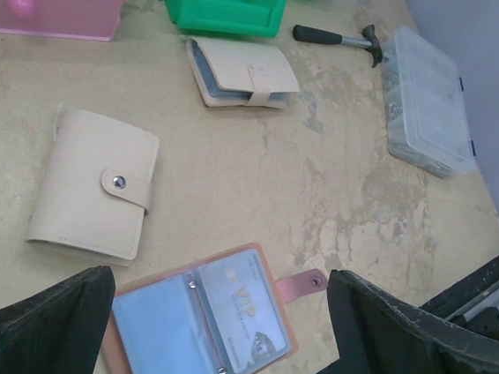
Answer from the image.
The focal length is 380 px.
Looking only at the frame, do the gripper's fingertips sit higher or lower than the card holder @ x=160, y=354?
The gripper's fingertips are higher in the frame.

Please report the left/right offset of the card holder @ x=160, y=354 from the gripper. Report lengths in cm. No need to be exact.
That's 5 cm to the left.

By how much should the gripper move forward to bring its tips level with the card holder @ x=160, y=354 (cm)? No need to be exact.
3 cm along the approach axis.

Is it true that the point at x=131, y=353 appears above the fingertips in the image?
No.

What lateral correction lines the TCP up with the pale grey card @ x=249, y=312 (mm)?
About 16 mm to the right, I think.

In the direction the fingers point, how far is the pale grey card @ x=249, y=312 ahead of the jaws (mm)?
Still 71 mm.

